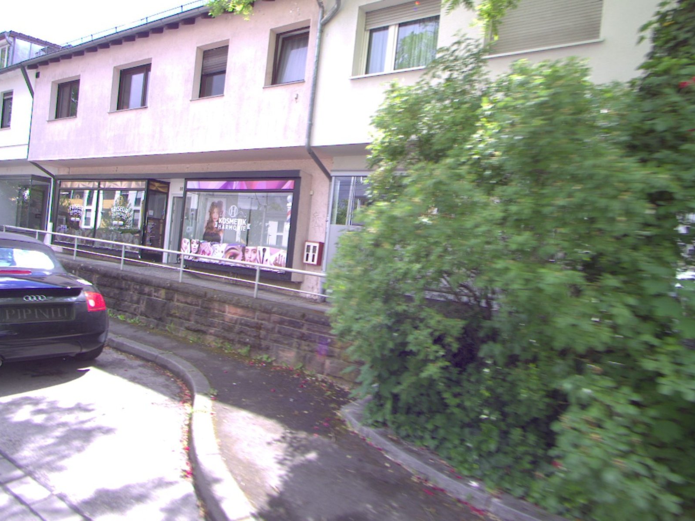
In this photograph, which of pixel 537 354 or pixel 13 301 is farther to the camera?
pixel 13 301

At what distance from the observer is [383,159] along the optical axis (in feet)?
11.5

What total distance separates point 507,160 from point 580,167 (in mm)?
528

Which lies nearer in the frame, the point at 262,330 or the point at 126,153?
the point at 262,330

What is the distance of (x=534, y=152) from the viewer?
220 cm

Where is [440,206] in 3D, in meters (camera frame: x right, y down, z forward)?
(0.49, -0.28, 2.31)

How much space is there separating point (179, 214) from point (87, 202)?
222 inches

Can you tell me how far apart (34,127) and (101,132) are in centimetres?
406

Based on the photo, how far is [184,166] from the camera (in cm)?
1203

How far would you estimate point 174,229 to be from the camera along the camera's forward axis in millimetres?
12738

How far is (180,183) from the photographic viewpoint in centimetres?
1224

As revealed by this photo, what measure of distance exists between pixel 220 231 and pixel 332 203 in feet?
13.3

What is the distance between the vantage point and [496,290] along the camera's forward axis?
211cm

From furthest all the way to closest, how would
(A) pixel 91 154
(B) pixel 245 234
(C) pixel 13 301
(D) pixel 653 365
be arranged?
(A) pixel 91 154, (B) pixel 245 234, (C) pixel 13 301, (D) pixel 653 365

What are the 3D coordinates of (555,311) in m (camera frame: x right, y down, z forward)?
(0.98, 0.23, 2.05)

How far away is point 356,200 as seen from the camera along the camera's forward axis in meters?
9.24

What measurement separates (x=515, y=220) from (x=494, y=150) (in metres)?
0.43

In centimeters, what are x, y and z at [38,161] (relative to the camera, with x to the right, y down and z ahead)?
(-1038, -320, 1413)

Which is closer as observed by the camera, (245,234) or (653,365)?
(653,365)

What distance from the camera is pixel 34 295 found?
3995 millimetres

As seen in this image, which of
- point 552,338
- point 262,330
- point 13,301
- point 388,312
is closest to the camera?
point 552,338

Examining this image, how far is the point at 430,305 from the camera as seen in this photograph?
320 centimetres

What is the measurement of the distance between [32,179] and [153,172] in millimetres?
6172
